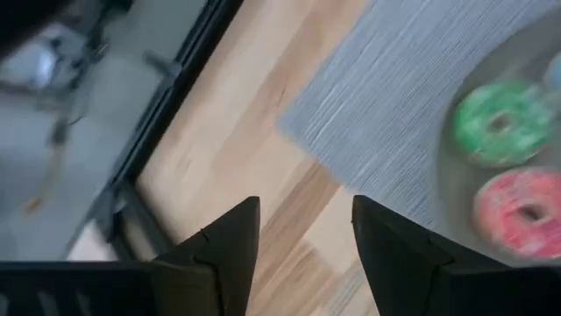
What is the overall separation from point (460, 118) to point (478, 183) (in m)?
0.04

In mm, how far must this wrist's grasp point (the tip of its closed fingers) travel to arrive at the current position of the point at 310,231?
132

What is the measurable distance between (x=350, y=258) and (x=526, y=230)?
10.9 cm

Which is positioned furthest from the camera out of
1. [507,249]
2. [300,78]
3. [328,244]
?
[300,78]

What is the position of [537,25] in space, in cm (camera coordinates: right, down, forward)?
(16.3, -8.6, 18.0)

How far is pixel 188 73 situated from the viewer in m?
0.34

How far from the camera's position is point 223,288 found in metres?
0.06

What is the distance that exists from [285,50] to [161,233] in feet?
0.78

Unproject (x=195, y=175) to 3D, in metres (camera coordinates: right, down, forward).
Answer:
(-0.096, 0.016, 0.315)

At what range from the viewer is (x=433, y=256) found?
0.199 ft

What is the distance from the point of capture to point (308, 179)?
0.24 meters

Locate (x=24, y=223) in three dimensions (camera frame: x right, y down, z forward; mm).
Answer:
(-2402, 578, 2612)

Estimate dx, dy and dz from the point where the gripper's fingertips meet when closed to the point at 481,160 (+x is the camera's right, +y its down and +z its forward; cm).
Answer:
(10.7, -2.0, 5.6)

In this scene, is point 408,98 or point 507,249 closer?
point 507,249

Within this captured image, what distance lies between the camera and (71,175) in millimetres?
2343

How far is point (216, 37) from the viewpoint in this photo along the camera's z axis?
0.34 meters

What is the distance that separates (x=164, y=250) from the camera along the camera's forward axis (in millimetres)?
300

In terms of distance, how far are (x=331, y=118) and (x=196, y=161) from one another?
16.2 cm

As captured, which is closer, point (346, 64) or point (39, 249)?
point (346, 64)

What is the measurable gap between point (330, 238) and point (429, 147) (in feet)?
0.33

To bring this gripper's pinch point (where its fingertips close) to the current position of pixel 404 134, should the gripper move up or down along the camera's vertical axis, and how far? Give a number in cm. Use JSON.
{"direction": "up", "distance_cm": 3.9}

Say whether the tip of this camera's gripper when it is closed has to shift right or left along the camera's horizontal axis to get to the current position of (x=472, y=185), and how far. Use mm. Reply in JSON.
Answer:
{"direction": "right", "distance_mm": 104}

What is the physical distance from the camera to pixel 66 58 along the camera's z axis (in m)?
2.56

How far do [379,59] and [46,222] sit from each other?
307.8 cm

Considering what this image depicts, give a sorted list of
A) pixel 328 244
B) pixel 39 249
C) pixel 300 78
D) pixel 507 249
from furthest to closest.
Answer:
pixel 39 249, pixel 300 78, pixel 328 244, pixel 507 249

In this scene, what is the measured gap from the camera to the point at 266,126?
0.28 m

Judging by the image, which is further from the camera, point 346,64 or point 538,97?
point 346,64
